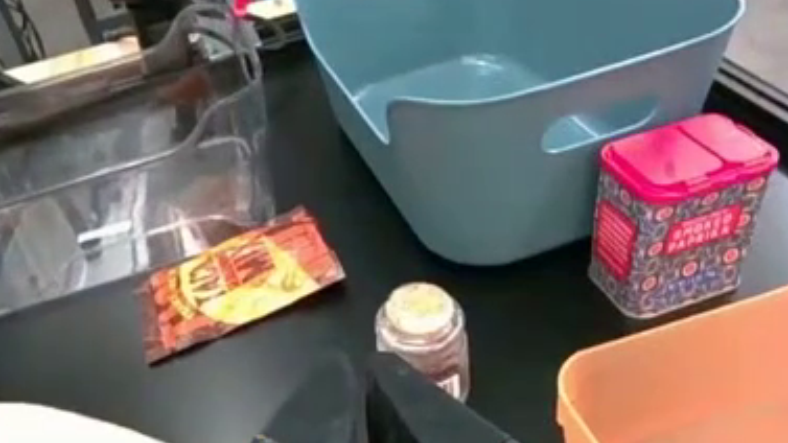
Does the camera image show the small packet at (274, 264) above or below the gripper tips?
The small packet at (274, 264) appears above the gripper tips in the camera image.

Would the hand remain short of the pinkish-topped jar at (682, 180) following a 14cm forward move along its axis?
Yes.

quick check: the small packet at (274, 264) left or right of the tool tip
The answer is left.

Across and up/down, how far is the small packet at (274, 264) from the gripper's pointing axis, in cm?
It's 3.0cm to the left and 8.4cm down.

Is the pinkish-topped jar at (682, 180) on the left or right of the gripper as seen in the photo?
Looks like right.

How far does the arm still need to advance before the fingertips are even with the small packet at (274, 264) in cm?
28.5cm more.

